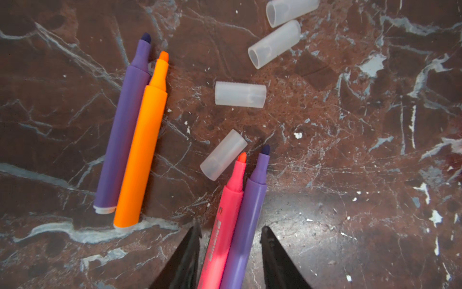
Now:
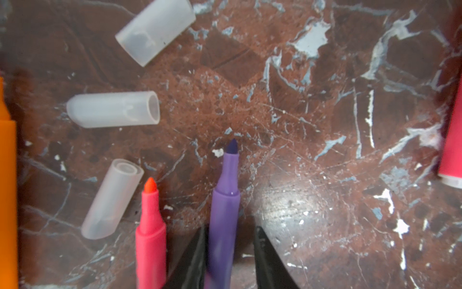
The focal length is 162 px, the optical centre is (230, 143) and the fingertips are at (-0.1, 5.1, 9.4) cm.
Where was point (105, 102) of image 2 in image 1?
[236, 88]
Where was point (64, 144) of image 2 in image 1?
[193, 114]
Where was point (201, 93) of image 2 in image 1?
[291, 92]
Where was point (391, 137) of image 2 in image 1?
[429, 142]
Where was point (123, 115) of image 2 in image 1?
[245, 99]
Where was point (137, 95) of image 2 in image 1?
[258, 86]
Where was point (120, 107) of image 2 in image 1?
[246, 93]
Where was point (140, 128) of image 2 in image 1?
[246, 110]
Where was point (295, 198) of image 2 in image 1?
[351, 179]
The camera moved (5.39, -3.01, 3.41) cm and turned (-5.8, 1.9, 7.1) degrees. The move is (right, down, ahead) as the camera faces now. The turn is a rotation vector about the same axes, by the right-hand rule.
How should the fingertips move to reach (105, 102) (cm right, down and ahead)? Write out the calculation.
In image 1: (236, 88)
Lens distortion: small
Without the rotation = (236, 88) rotated by (5.8, -1.9, -7.1) degrees = (223, 69)
Shift in x = 223 − 105 = 118 px
Pixels from centre = 223 − 230 = -7 px
Depth = (focal length × move right − pixels from centre × move ahead) / shift = (162 × 5.39 − (-7) × 3.41) / 118 = (873.18 − (-23.87)) / 118 = 897.05 / 118 = 7.6 cm
Right of the camera = (x − centre x) × depth / focal length = (105 − 230) × 7.6 / 162 = -5.9 cm
Down from the camera = (y − centre y) × depth / focal length = (102 − 143) × 7.6 / 162 = -1.9 cm
From the fingertips = (right, down, depth) − fingertips = (-5.9, -1.9, 7.6) − (-0.1, 5.1, 9.4) = (-5.8, -7.0, -1.8) cm
Between the fingers? no
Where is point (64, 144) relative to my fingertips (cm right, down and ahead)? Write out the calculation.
In image 1: (193, 114)
Lens distortion: small
Without the rotation = (193, 114) rotated by (5.8, -1.9, -7.1) degrees = (182, 102)
Shift in x = 182 − 64 = 118 px
Pixels from centre = 182 − 230 = -48 px
Depth = (focal length × move right − pixels from centre × move ahead) / shift = (162 × 5.39 − (-48) × 3.41) / 118 = (873.18 − (-163.68)) / 118 = 1036.86 / 118 = 8.8 cm
Right of the camera = (x − centre x) × depth / focal length = (64 − 230) × 8.8 / 162 = -9.0 cm
Down from the camera = (y − centre y) × depth / focal length = (144 − 143) × 8.8 / 162 = 0.1 cm
From the fingertips = (right, down, depth) − fingertips = (-9.0, 0.1, 8.8) − (-0.1, 5.1, 9.4) = (-8.9, -5.0, -0.6) cm
Between the fingers? no
